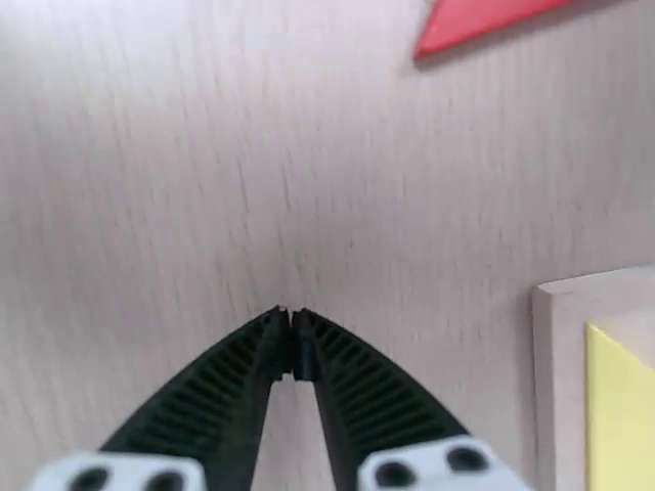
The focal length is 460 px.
What depth does the camera see the point at <117, 473> at in metres? Leave out the unit.
Answer: 0.072
In this picture, how far from the camera is the point at <139, 367> in metres? Leave out the unit.
Answer: 0.126
what depth is the point at <298, 453> at
[metres] Leave out the unit.
Answer: 0.141
